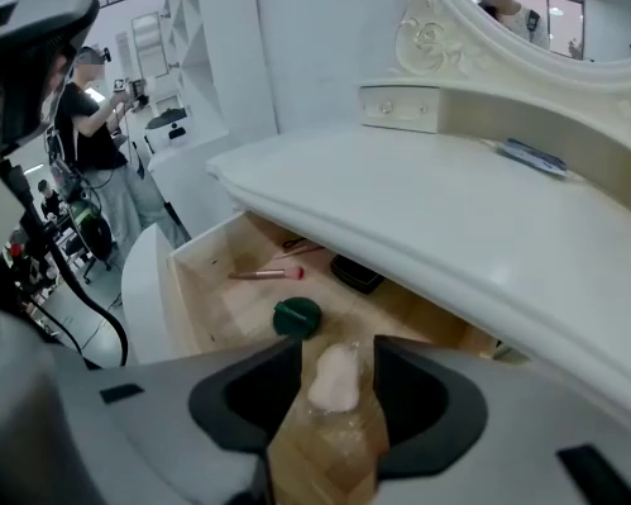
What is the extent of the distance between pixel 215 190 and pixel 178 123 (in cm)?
124.5

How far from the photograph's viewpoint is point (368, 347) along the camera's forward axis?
0.589 feet

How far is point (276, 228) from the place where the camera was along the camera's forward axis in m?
0.291

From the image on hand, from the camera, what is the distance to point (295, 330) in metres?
0.198

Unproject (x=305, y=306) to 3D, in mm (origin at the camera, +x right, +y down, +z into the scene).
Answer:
(-12, 61, 211)

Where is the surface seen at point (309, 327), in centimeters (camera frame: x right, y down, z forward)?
(-0.7, 7.8, 19.5)

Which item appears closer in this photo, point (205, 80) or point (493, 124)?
point (493, 124)

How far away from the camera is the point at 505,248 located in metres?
0.077

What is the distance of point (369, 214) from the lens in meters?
0.113

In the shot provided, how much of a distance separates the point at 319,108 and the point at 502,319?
75.6 centimetres

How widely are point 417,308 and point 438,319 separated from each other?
0.085 ft

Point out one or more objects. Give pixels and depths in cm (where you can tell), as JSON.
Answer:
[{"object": "black compact", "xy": [358, 275], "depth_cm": 22.7}, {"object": "small blue-and-white packet", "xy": [536, 157]}, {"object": "clear case", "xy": [336, 379]}, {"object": "pink brush", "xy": [263, 275], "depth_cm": 26.3}, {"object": "green round compact", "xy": [296, 315], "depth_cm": 20.2}]

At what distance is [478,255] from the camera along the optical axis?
3.04 inches

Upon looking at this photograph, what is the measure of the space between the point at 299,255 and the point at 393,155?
187mm

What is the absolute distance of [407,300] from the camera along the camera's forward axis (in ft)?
0.673

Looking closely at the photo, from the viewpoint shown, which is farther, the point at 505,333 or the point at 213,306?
the point at 213,306

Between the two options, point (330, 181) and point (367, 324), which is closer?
point (330, 181)

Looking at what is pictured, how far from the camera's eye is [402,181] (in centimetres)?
14.3
